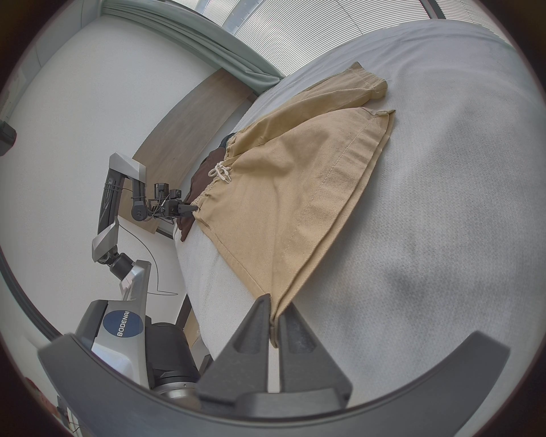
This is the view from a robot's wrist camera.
depth of the spot at pixel (234, 168)
(A) 32.3 centimeters
(B) 19.0 centimeters
(C) 54.9 centimeters
(D) 11.2 centimeters
A
So how far away from us is the spot at pixel (174, 281) in this picture?
(A) 27.1 centimeters
(B) 96.4 centimeters
(C) 51.1 centimeters
B
depth of the spot at pixel (157, 257)
(A) 87.9 centimeters
(B) 57.4 centimeters
(C) 134.7 centimeters
A
What's the depth to the spot at pixel (206, 223)?
(A) 54.9 centimeters
(B) 31.3 centimeters
(C) 96.4 centimeters
(D) 169.3 centimeters
B
Please tell me the depth of the spot at pixel (250, 218) as seen from the camera.
(A) 20.1 centimeters
(B) 46.1 centimeters
(C) 13.3 centimeters
(D) 30.4 centimeters
A
From the camera, how far is the spot at pixel (383, 329)?
(A) 3.0 centimeters
(B) 6.0 centimeters
(C) 1.5 centimeters
B
How far from the camera would you say the spot at pixel (167, 252) is?
(A) 92.4 centimeters
(B) 196.9 centimeters
(C) 43.4 centimeters
A
